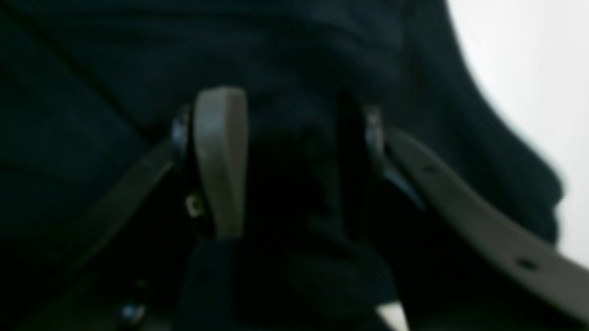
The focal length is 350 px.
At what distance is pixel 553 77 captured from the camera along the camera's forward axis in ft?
0.553

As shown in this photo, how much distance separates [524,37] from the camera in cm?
16.7

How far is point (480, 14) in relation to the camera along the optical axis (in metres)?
0.164

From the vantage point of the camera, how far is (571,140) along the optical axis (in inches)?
6.63

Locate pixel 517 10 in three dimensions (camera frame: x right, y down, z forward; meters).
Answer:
(0.108, -0.075, 0.167)

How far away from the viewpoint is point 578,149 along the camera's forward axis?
168 millimetres

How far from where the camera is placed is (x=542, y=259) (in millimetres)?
56

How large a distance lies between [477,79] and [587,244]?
9.2 centimetres

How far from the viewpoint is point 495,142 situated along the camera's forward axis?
146mm

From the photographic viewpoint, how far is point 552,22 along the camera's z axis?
6.68 inches

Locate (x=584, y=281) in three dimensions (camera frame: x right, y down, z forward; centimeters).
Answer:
(4.1, 1.6, 5.2)

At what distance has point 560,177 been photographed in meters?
0.164

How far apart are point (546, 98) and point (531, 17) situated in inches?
1.59

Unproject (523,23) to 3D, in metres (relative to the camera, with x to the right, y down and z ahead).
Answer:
(0.111, -0.069, 0.167)
